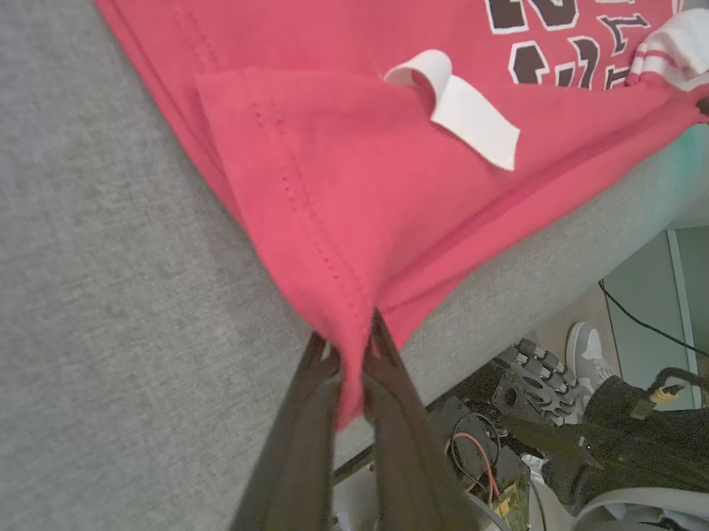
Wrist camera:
viewer distance to point (x=523, y=48): 16 centimetres
point (x=232, y=286) depth: 11 centimetres
point (x=418, y=448) z-depth: 6 centimetres
point (x=139, y=387) camera distance: 10 centimetres
